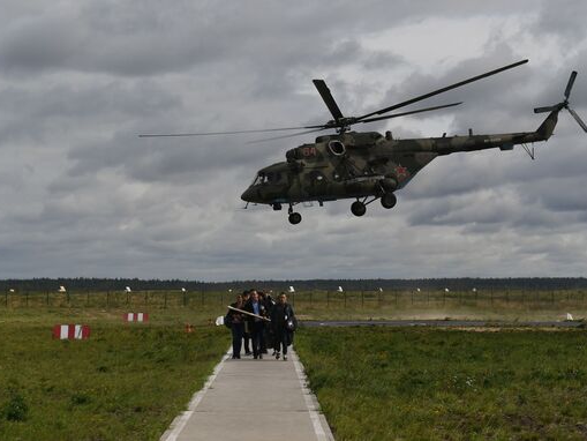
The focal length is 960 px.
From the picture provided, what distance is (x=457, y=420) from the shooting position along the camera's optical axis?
16.2 metres

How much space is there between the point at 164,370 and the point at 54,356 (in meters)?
6.77

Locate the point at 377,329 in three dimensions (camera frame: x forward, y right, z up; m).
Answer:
(44.71, 3.94, -5.10)

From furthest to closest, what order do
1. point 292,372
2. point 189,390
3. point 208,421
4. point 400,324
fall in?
point 400,324
point 292,372
point 189,390
point 208,421

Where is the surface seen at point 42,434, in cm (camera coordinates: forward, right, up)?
(1443, -380, -323)

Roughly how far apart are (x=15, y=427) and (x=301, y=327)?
103 ft

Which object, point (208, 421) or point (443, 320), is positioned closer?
point (208, 421)

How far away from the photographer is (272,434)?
524 inches

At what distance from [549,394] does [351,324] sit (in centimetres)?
3113

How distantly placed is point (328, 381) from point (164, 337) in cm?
1956

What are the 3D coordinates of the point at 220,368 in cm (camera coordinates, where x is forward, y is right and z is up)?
(2344, -178, -364)

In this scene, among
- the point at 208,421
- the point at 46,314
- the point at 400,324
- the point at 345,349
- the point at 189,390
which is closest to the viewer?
the point at 208,421

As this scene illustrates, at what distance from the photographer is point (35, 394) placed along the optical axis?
64.1 ft

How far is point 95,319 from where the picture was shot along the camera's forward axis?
6371cm

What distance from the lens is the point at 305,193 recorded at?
111ft

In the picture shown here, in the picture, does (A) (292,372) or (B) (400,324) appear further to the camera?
(B) (400,324)

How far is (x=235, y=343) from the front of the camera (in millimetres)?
26612

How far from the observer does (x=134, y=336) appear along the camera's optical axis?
39.2 m

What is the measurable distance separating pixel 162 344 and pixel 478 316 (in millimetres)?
39011

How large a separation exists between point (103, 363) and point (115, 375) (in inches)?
150

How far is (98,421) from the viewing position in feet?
51.3

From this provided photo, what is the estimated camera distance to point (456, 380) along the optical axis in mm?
21353

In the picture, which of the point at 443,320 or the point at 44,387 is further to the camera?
the point at 443,320
